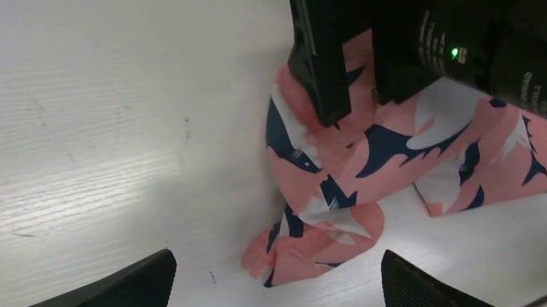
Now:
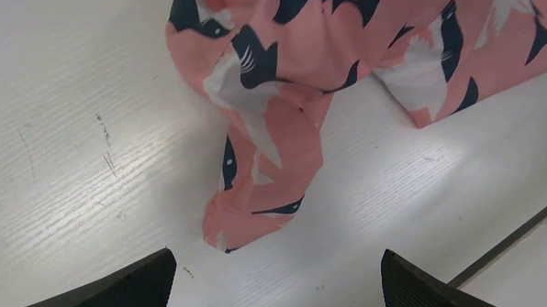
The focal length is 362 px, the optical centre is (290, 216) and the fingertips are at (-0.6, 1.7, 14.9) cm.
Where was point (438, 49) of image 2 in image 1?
[460, 162]
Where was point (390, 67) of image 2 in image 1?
[425, 173]
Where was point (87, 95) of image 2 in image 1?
[184, 100]
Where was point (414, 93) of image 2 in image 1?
[433, 189]
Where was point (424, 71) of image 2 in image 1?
[445, 173]
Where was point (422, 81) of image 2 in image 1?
[442, 181]
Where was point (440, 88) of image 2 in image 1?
[454, 189]
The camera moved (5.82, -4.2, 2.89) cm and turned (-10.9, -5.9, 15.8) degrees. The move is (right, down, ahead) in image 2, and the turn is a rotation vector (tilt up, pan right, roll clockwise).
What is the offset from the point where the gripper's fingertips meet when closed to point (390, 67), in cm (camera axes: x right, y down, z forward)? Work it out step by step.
Match in image 1: (425, 173)
Lens distortion: small
Without the rotation = (425, 173) rotated by (10.9, 5.9, -15.8) degrees = (449, 53)
Disparity in x = 449 - 390 = 59 px
Pixels from centre = 449 - 290 = 159 px
Depth = (focal length * move right - pixels from centre * move ahead) / disparity = (362 * 5.82 - 159 * 2.89) / 59 = (2106.84 - 459.51) / 59 = 1647.33 / 59 = 27.9 cm
Right of the camera = (x - centre x) * depth / focal length = (390 - 290) * 27.9 / 362 = 7.7 cm
Down from the camera = (y - centre y) * depth / focal length = (67 - 216) * 27.9 / 362 = -11.5 cm
Offset = (right, down, depth) - fingertips = (7.7, -11.5, 27.9) - (-0.6, 1.7, 14.9) = (8.3, -13.2, 13.0) cm
Between the fingers? no
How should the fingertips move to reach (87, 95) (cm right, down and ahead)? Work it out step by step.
Match in image 1: (184, 100)
Lens distortion: small
Without the rotation = (184, 100) rotated by (10.9, 5.9, -15.8) degrees = (179, 55)
Disparity in x = 179 - 87 = 92 px
Pixels from centre = 179 - 290 = -111 px
Depth = (focal length * move right - pixels from centre * move ahead) / disparity = (362 * 5.82 - (-111) * 2.89) / 92 = (2106.84 - (-320.79)) / 92 = 2427.63 / 92 = 26.4 cm
Right of the camera: about -15.0 cm
Down from the camera: about -8.9 cm
Offset = (right, down, depth) - fingertips = (-15.0, -8.9, 26.4) - (-0.6, 1.7, 14.9) = (-14.4, -10.6, 11.5) cm
Between the fingers? no
